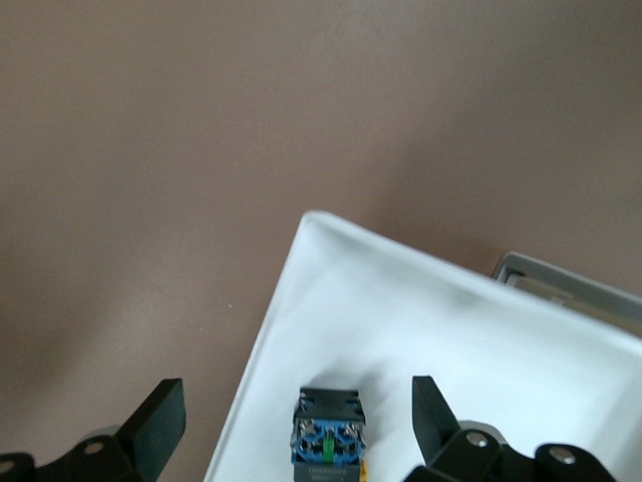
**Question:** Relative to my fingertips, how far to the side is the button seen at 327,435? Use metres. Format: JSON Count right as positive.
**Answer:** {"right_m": 0.013}

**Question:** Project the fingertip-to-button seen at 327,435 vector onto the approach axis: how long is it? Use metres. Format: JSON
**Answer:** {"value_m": 0.021}

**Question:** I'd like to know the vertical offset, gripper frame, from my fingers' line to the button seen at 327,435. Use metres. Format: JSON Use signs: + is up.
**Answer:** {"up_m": -0.037}

